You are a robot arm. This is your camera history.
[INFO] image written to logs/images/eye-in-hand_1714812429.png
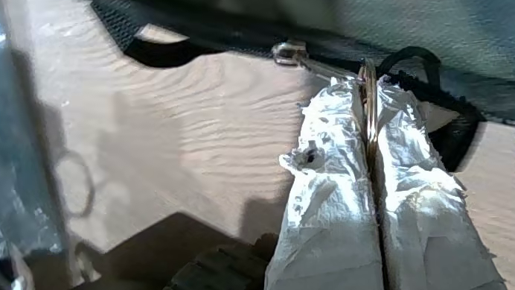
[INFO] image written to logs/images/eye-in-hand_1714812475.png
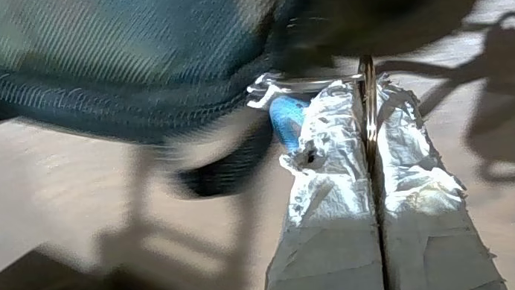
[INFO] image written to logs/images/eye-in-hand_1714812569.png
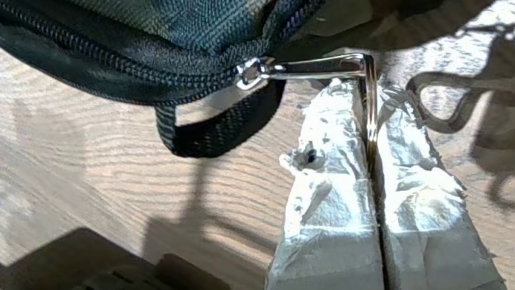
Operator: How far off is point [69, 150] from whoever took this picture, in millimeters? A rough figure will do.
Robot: 466 millimeters
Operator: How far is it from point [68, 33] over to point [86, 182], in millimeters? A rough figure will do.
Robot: 345 millimeters
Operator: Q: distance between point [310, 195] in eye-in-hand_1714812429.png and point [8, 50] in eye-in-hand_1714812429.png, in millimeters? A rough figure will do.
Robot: 577 millimeters
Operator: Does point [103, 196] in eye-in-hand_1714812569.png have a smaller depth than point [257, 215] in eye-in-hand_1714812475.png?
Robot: nope
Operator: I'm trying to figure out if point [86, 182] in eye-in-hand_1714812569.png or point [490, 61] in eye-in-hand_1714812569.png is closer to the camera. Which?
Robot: point [490, 61] in eye-in-hand_1714812569.png
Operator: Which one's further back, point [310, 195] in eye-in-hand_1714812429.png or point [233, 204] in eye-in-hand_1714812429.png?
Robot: point [233, 204] in eye-in-hand_1714812429.png
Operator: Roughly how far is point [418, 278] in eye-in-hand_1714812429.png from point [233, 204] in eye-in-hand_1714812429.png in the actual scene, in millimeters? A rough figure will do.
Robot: 374 millimeters
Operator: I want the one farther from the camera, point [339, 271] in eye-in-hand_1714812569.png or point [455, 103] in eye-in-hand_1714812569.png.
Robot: point [455, 103] in eye-in-hand_1714812569.png
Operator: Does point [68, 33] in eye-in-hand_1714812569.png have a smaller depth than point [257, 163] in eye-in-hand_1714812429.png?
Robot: yep
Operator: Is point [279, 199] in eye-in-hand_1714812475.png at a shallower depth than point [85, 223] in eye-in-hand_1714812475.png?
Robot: yep
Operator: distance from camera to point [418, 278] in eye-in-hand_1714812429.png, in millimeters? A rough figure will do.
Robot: 81 millimeters
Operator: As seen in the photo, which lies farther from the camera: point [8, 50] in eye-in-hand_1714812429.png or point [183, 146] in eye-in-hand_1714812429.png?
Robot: point [8, 50] in eye-in-hand_1714812429.png
